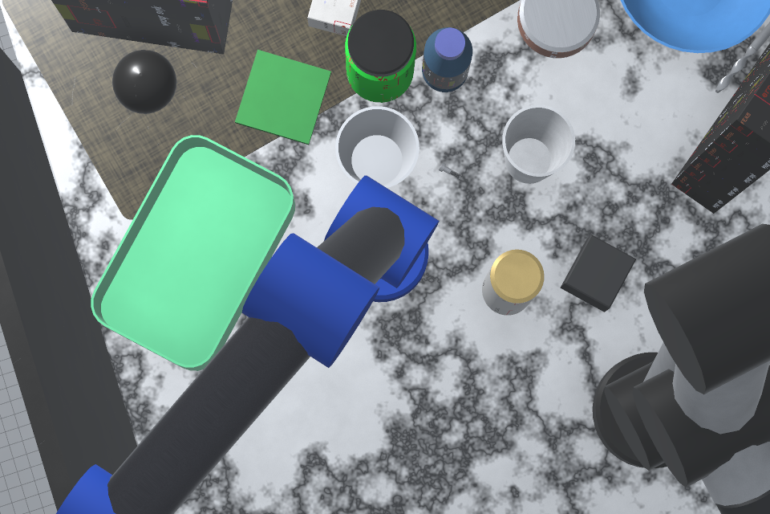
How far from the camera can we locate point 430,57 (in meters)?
1.812

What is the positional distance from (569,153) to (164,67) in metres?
0.426

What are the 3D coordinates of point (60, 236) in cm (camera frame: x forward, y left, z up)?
(218.1, 39.7, 2.5)

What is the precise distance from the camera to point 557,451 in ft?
6.080

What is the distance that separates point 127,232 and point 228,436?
1.469 ft

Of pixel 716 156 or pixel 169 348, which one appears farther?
pixel 169 348

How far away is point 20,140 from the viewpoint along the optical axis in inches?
82.72

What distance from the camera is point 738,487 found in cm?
143.2

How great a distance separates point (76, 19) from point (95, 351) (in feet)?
1.561

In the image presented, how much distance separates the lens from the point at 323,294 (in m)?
1.393

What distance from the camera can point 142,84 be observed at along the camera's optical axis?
72.00 inches

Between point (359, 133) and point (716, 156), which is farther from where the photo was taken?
point (359, 133)

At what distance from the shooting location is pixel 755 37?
191.1 cm

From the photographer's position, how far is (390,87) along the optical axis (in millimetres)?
1825

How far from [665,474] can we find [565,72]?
17.17 inches

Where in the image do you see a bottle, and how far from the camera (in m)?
(447,59), 1.796 m

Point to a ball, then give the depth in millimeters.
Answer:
[144,81], 1829 millimeters

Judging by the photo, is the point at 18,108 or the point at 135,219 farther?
the point at 18,108

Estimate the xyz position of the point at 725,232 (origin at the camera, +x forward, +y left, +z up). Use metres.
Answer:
(1.884, -0.360, 0.026)
